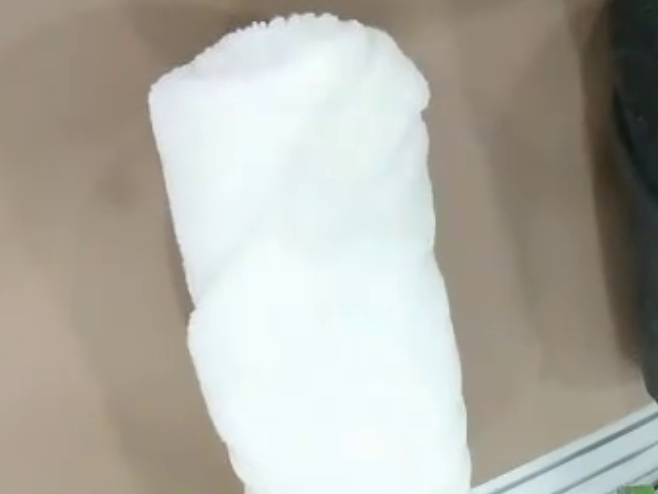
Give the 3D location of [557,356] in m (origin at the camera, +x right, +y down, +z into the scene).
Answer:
(0.105, 0.050, 0.314)

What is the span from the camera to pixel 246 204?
185 mm

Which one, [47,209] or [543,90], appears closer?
[47,209]

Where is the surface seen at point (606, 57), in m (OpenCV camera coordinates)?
(0.115, -0.083, 0.278)

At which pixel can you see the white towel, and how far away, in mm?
(317, 305), 193 mm

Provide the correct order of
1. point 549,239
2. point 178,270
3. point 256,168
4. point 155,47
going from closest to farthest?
point 256,168
point 155,47
point 178,270
point 549,239

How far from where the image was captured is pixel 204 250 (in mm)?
197

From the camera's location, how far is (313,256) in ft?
0.618

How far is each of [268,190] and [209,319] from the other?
4.4cm

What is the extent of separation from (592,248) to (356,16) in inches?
5.78

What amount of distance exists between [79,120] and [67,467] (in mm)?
138

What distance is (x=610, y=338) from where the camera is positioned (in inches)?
12.55

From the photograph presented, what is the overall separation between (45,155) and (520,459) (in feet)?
0.827

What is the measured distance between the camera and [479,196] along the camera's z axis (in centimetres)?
28.1

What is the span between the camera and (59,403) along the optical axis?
0.260 m

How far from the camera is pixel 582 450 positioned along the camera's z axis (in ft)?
1.706

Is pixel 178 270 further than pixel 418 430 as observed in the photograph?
Yes

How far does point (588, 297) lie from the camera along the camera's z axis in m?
0.309
